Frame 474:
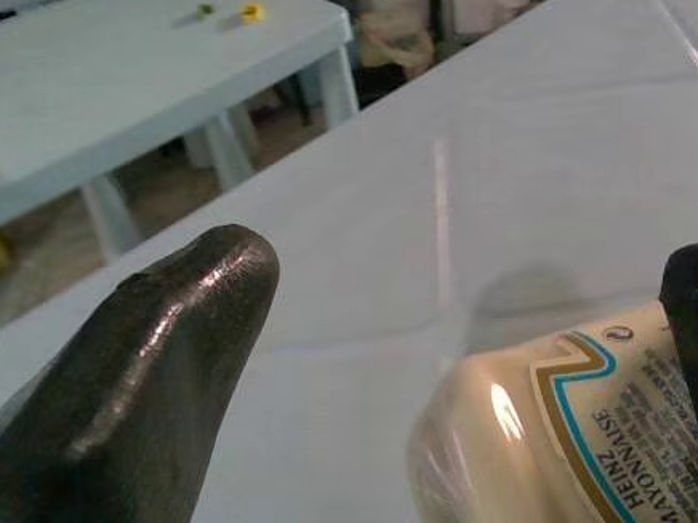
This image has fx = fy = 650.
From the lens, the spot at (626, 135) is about 25 cm away.
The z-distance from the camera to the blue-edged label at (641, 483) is 9 cm.
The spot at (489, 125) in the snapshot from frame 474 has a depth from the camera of 23 cm.
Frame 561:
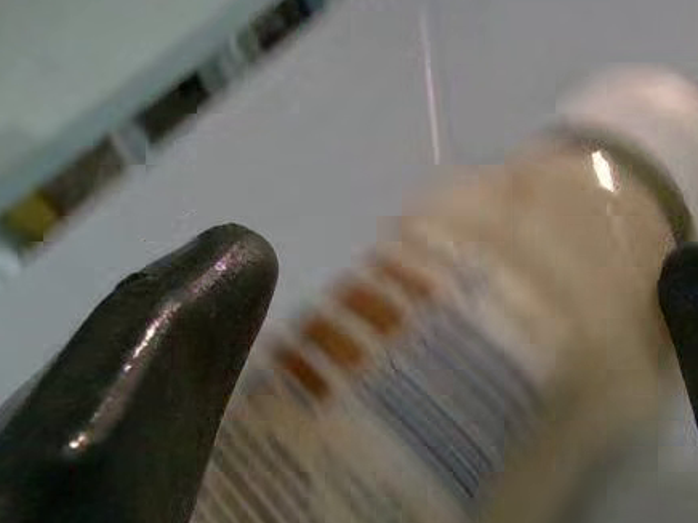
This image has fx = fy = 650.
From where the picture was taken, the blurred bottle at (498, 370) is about 9 cm away.
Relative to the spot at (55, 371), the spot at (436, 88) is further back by 15 cm.
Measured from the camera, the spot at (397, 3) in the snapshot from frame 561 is 25 cm away.
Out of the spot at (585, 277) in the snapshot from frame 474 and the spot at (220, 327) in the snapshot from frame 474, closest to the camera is the spot at (220, 327) in the snapshot from frame 474.
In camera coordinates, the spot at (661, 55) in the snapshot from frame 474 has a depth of 27 cm.
